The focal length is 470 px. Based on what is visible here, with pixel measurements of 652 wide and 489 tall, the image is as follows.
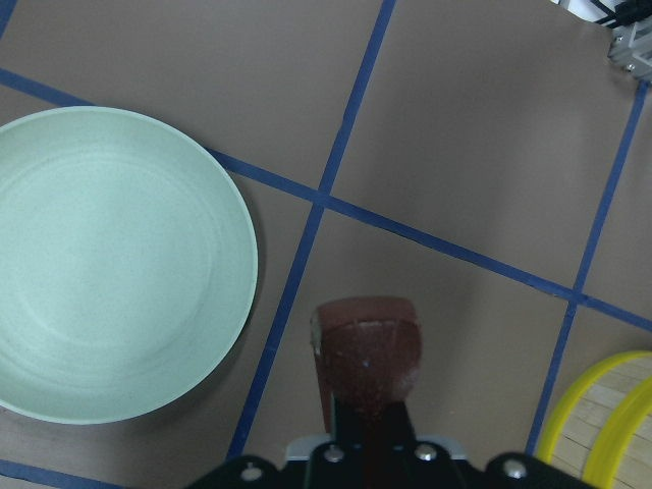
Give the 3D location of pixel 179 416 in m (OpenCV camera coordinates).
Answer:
(-0.106, 0.121, 0.331)

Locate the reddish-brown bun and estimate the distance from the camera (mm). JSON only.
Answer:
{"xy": [366, 346], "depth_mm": 137}

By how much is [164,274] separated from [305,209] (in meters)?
0.11

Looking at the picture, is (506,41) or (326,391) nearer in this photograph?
(326,391)

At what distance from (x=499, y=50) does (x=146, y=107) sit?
28.8 centimetres

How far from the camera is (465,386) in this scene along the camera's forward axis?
388 mm

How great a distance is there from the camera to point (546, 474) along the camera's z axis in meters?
0.10

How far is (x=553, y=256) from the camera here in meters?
0.41

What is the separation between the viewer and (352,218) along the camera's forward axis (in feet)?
1.20

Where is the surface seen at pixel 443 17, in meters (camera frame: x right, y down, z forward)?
(0.092, -0.185, 0.384)

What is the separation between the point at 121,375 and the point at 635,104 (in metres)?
0.49

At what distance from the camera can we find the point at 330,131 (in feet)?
1.18

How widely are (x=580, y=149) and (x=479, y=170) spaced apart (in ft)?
0.34

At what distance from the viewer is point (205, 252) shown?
332 mm

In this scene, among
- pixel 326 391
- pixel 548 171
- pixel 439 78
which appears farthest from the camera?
pixel 548 171

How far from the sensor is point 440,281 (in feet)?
1.26

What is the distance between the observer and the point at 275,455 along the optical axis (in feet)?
1.14

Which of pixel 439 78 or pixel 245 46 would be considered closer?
pixel 245 46
